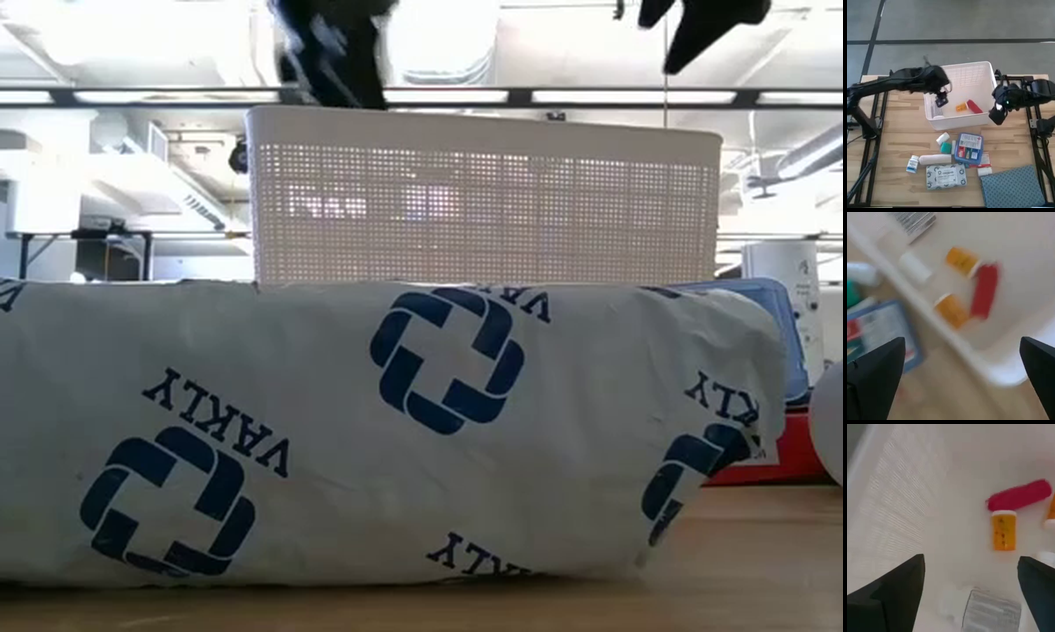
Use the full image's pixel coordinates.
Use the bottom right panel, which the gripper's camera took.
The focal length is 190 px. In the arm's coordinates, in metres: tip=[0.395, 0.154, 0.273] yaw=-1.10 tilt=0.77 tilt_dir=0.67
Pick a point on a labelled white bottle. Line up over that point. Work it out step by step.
Labelled white bottle: at (984, 606)
Going straight down, the gripper lands at: (988, 594)
Offset right in the picture ~ -0.007 m
Offset up in the picture ~ -0.020 m
Picture right, in the arm's axes = (cos(yaw), sin(yaw)) = (cos(-1.10), sin(-1.10)) = (0.454, -0.891)
Picture up, in the arm's axes = (-sin(yaw), cos(yaw)) = (0.891, 0.454)
Move = offset right * picture right + offset up * picture up = -0.007 * (0.454, -0.891) + (-0.020) * (0.891, 0.454) = (-0.021, -0.003) m
Goal = tip + move = (0.395, 0.154) + (-0.021, -0.003) = (0.374, 0.151) m
Length of the move = sqrt((-0.021)**2 + (-0.003)**2) = 0.021 m
Lined up to begin with (within 0.02 m)? 0.021 >= 0.02, so no
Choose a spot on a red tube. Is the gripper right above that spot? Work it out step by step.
Red tube: at (1018, 494)
Going straight down, the gripper lands at: (988, 594)
Offset right in the picture ~ 0.071 m
Offset up in the picture ~ 0.173 m
Picture right, in the arm's axes = (cos(yaw), sin(yaw)) = (cos(-1.10), sin(-1.10)) = (0.454, -0.891)
Picture up, in the arm's axes = (-sin(yaw), cos(yaw)) = (0.891, 0.454)
Move = offset right * picture right + offset up * picture up = 0.071 * (0.454, -0.891) + 0.173 * (0.891, 0.454) = (0.186, 0.015) m
Goal = tip + move = (0.395, 0.154) + (0.186, 0.015) = (0.581, 0.169) m
Length of the move = sqrt(0.186**2 + 0.015**2) = 0.187 m
Lined up (within 0.02 m)? 0.187 >= 0.02, so no
